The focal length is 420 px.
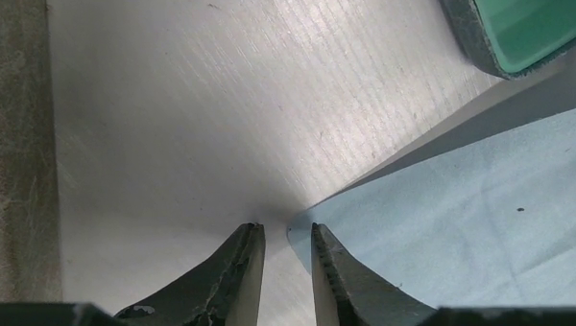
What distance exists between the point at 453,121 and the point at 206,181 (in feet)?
0.293

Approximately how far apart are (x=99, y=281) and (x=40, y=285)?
1.06 inches

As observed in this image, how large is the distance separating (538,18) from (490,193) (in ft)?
0.211

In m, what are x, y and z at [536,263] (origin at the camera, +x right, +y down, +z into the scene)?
(0.109, 0.044, 0.180)

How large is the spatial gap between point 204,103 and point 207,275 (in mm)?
60

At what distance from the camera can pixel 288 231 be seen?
15.5cm

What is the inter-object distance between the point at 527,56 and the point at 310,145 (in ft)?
0.238

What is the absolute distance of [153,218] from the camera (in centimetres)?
14.4

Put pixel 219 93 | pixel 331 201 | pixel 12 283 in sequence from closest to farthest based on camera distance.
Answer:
pixel 12 283
pixel 219 93
pixel 331 201

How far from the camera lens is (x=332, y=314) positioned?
71 millimetres

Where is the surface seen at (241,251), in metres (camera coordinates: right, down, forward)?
(-0.012, 0.024, 0.111)

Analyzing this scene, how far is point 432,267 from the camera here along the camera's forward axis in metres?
0.171

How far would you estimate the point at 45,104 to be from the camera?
120 millimetres

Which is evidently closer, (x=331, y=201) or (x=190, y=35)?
(x=190, y=35)

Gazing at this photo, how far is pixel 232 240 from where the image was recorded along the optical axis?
0.123 m

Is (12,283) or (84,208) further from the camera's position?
(84,208)

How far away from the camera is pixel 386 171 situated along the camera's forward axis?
15.1 cm

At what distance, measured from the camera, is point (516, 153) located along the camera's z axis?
0.157 metres

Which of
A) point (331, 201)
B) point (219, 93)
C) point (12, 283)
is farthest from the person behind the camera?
point (331, 201)

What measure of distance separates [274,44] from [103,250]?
0.093 meters

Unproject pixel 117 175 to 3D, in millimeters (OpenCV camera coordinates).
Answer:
(-56, 4, 137)

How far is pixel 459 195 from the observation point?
0.525 ft
